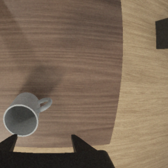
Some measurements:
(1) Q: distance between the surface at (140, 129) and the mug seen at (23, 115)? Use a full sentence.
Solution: distance from the surface at (140, 129) to the mug seen at (23, 115) is roughly 154.5cm
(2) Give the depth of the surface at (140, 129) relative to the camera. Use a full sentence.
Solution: The z-distance from the camera to the surface at (140, 129) is 151.0cm.
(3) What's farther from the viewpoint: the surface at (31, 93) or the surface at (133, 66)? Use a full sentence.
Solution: Of the surface at (31, 93) and the surface at (133, 66), the one sitting further away is the surface at (133, 66).
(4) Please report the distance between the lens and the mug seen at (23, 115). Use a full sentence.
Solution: The mug seen at (23, 115) appears at a camera distance of 33.1cm.
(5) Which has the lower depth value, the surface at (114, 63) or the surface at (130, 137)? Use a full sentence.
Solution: Of the surface at (114, 63) and the surface at (130, 137), the camera is closer to the surface at (114, 63).
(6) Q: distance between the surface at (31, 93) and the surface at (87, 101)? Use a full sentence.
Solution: The surface at (87, 101) lies at a distance from the surface at (31, 93) of about 15.7cm.
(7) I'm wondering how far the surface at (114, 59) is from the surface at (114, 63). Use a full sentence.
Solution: Taking depth into account, the surface at (114, 63) and the surface at (114, 59) are 1.0cm apart.
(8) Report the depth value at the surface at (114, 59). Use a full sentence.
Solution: The image puts the surface at (114, 59) at a depth of 38.4cm.
